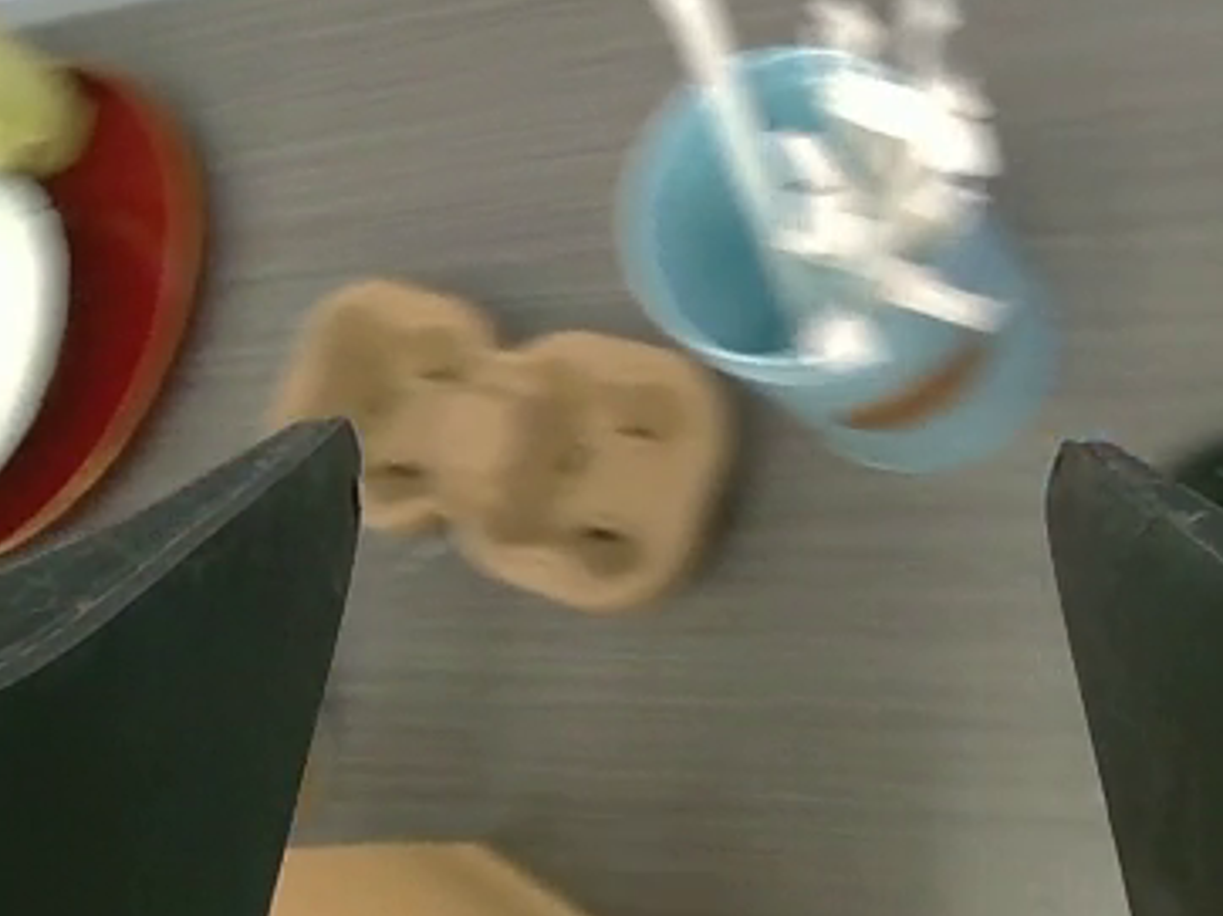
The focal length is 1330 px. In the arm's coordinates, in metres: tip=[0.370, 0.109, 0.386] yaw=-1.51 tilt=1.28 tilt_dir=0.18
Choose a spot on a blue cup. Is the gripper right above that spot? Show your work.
Blue cup: at (944, 397)
Spot straight below the gripper: (1116, 736)
Offset right in the image: about -0.037 m
Offset up in the image: about 0.105 m
Image right, in the arm's axes = (cos(yaw), sin(yaw)) = (cos(-1.51), sin(-1.51)) = (0.061, -0.998)
Image up, in the arm's axes = (-sin(yaw), cos(yaw)) = (0.998, 0.061)
Move = offset right * image right + offset up * image up = -0.037 * (0.061, -0.998) + 0.105 * (0.998, 0.061) = (0.103, 0.043) m
New position = tip + move = (0.370, 0.109) + (0.103, 0.043) = (0.473, 0.152) m
Length of the move = sqrt(0.103^2 + 0.043^2) = 0.112 m
Lined up (within 0.02 m)? 0.112 >= 0.02, so no
